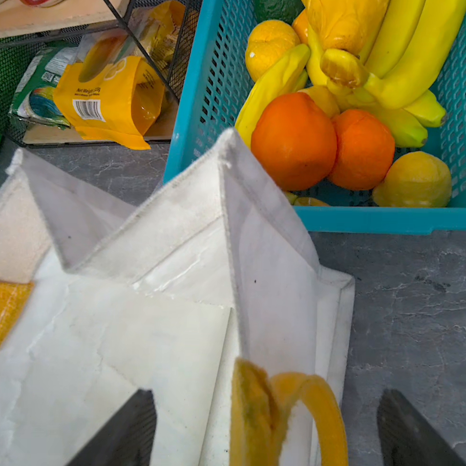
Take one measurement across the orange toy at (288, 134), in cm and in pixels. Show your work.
True size ≈ 7.3 cm
Opposite edges: (266, 106), (323, 177)
Apparent size = √((323 − 266)² + (177 − 106)²) = 91 px
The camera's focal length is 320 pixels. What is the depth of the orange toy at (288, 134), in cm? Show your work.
Depth = focal length × true size ÷ apparent size = 320 × 7.3 ÷ 91 = 25.7 cm
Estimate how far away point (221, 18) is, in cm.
33.4
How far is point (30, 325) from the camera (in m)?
0.205
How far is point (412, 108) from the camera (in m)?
0.294
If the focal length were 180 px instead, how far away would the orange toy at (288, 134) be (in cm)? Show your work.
Depth = focal length × true size ÷ apparent size = 180 × 7.3 ÷ 91 = 14.4 cm
